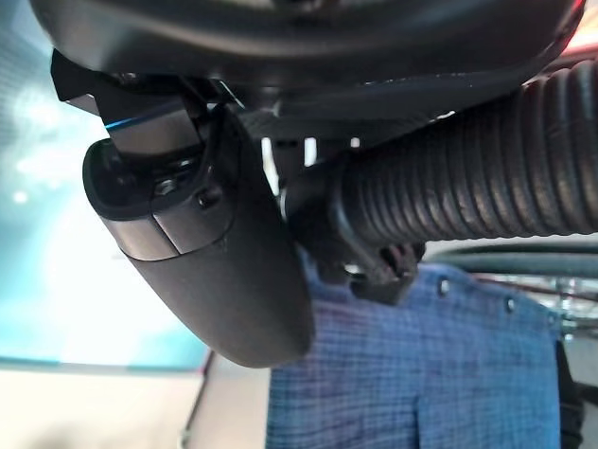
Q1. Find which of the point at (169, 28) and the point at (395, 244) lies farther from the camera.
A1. The point at (395, 244).

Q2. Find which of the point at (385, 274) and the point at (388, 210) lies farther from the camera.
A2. The point at (385, 274).

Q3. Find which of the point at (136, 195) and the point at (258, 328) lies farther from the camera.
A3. The point at (258, 328).

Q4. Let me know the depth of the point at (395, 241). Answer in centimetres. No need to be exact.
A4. ~8 centimeters.

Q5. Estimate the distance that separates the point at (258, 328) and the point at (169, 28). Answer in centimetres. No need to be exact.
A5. ~8 centimeters.

